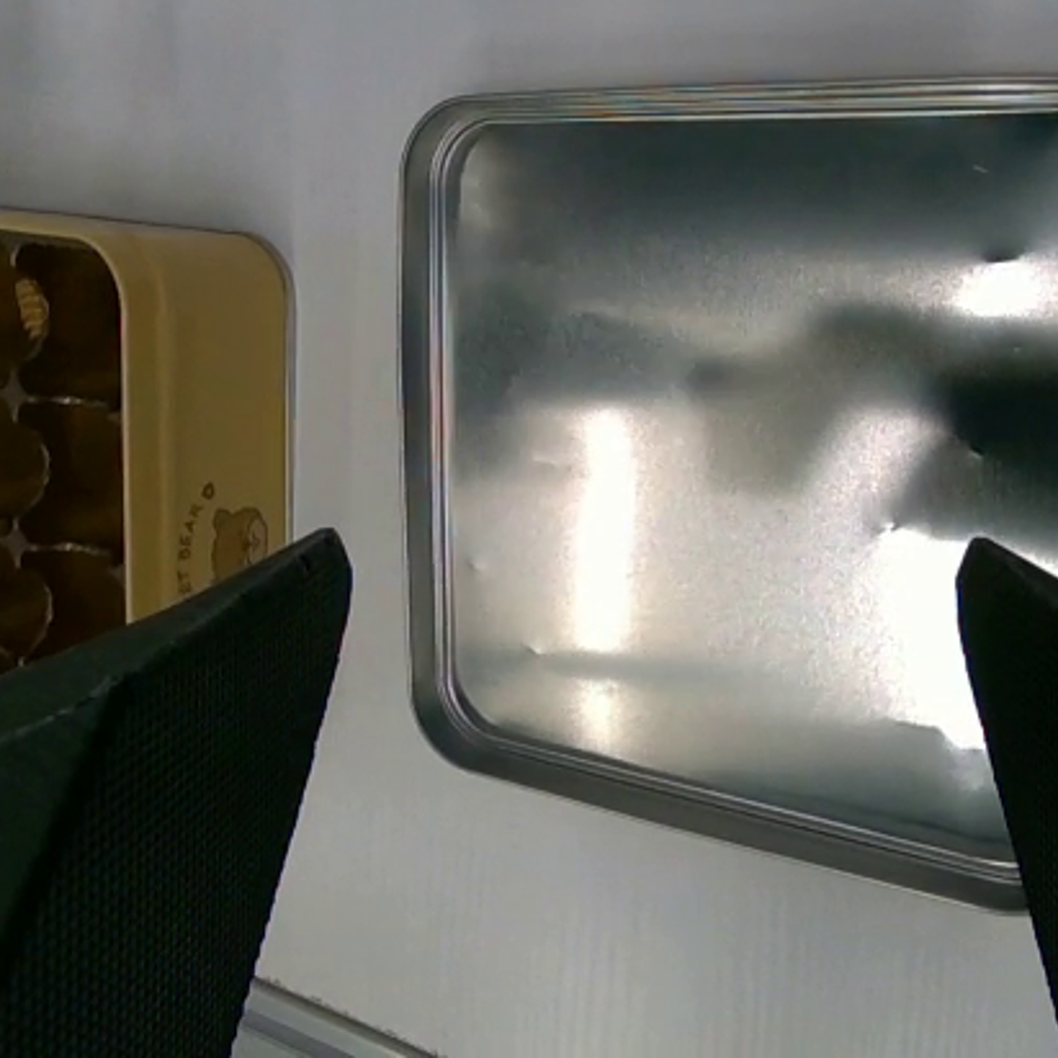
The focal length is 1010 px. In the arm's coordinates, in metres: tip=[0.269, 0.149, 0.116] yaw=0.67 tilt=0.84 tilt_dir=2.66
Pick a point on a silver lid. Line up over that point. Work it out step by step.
Silver lid: pixel (794, 469)
Spot straight below the gripper: (835, 466)
Offset right in the picture ~ -0.010 m
Offset up in the picture ~ -0.002 m
Picture right, in the arm's axes = (cos(yaw), sin(yaw)) = (cos(0.67), sin(0.67)) = (0.784, 0.621)
Picture up, in the arm's axes = (-sin(yaw), cos(yaw)) = (-0.621, 0.784)
Move = offset right * picture right + offset up * picture up = -0.010 * (0.784, 0.621) + (-0.002) * (-0.621, 0.784) = (-0.007, -0.008) m
New position = tip + move = (0.269, 0.149) + (-0.007, -0.008) = (0.262, 0.141) m
Distance to move = sqrt((-0.007)**2 + (-0.008)**2) = 0.011 m
Already lined up (within 0.02 m)? 0.011 < 0.02, so yes
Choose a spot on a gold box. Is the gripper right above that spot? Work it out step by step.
Gold box: pixel (60, 444)
Spot straight below the gripper: (835, 466)
Offset right in the picture ~ -0.211 m
Offset up in the picture ~ -0.002 m
Picture right, in the arm's axes = (cos(yaw), sin(yaw)) = (cos(0.67), sin(0.67)) = (0.784, 0.621)
Picture up, in the arm's axes = (-sin(yaw), cos(yaw)) = (-0.621, 0.784)
Move = offset right * picture right + offset up * picture up = -0.211 * (0.784, 0.621) + (-0.002) * (-0.621, 0.784) = (-0.164, -0.133) m
New position = tip + move = (0.269, 0.149) + (-0.164, -0.133) = (0.105, 0.016) m
Distance to move = sqrt((-0.164)**2 + (-0.133)**2) = 0.211 m
Lined up (within 0.02 m)? 0.211 >= 0.02, so no
